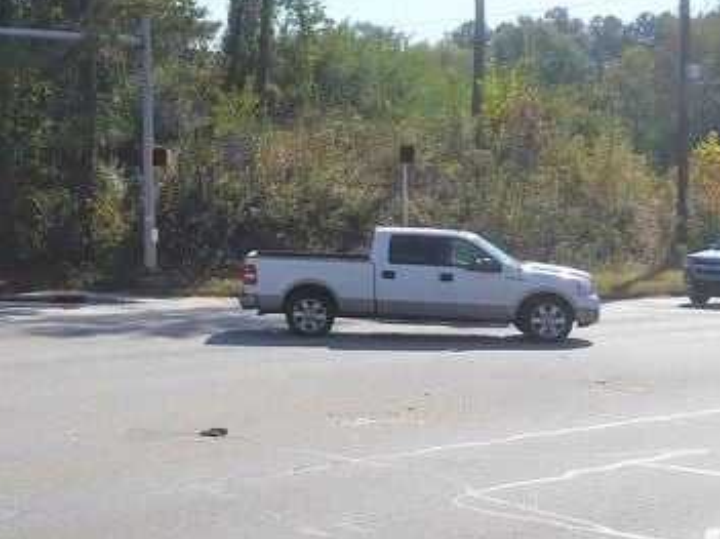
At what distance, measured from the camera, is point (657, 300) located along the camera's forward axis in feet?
124

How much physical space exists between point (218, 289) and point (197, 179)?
533cm

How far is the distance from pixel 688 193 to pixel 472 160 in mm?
6969

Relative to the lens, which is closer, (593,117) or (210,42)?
(210,42)

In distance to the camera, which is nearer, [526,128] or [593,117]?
[526,128]

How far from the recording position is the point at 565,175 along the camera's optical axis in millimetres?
46874

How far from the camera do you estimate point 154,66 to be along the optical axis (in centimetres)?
3931

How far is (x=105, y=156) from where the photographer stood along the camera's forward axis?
40388 millimetres

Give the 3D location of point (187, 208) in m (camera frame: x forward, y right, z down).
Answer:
(40.04, -4.51, -1.61)

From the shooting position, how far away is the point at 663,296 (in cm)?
3932

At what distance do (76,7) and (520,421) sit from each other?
2503 cm

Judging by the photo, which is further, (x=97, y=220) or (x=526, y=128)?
(x=526, y=128)

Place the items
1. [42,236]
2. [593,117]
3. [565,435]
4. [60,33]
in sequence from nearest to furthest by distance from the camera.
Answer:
[565,435]
[60,33]
[42,236]
[593,117]

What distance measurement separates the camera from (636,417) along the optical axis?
1520 centimetres

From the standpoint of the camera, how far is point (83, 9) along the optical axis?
3665cm

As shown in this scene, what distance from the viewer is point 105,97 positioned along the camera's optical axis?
39.3 m

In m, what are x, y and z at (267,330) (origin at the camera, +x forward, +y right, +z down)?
(25.61, -1.54, 1.03)

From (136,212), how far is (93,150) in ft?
6.46

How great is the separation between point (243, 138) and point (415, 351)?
1934 centimetres

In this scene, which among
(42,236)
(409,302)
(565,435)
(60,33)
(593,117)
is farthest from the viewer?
(593,117)

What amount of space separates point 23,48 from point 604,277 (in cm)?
1649

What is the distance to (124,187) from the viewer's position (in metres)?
39.6

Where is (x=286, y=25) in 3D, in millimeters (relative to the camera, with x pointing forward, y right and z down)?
(63380, -3027, -10170)
